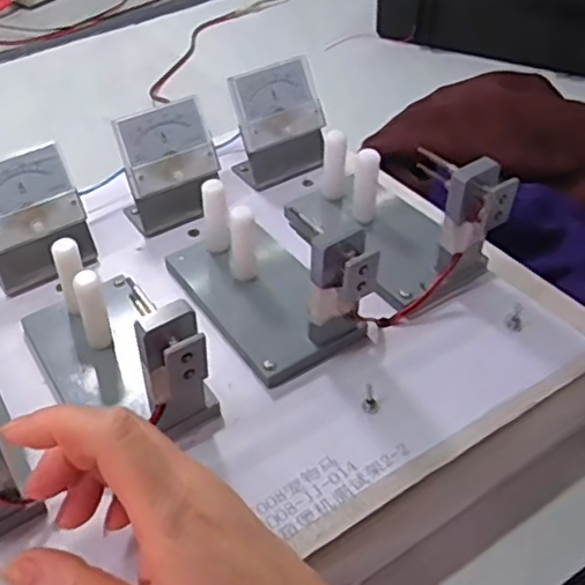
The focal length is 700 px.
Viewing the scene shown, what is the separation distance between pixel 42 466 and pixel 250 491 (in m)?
0.103

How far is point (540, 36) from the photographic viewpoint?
0.763m

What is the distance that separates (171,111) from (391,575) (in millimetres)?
309

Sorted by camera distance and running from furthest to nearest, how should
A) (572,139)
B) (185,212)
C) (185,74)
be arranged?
(185,74)
(572,139)
(185,212)

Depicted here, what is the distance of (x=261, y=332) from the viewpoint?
0.407 m

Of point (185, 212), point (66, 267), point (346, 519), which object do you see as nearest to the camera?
point (346, 519)

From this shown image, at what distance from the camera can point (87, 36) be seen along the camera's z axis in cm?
87.8

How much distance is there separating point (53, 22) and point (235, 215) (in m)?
0.664

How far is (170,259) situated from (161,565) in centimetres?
23.0

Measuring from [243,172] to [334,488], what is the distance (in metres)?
0.262

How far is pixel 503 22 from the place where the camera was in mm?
772

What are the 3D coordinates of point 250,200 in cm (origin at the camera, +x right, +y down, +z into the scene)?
(-3.3, -7.0, 52.6)

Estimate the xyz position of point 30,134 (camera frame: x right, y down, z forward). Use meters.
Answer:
(-0.281, -0.169, 0.710)

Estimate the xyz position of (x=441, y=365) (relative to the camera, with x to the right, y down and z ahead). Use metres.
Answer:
(0.078, 0.038, 0.398)

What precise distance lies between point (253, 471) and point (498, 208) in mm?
191

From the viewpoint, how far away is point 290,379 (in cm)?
39.2

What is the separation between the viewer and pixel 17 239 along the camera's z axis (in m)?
0.421

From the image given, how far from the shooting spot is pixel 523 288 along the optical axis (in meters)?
0.450

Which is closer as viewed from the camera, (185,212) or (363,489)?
(363,489)

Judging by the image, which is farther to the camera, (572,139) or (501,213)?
(572,139)

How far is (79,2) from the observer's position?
3.152ft

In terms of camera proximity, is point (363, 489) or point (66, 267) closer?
point (363, 489)

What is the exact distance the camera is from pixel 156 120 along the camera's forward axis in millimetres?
461
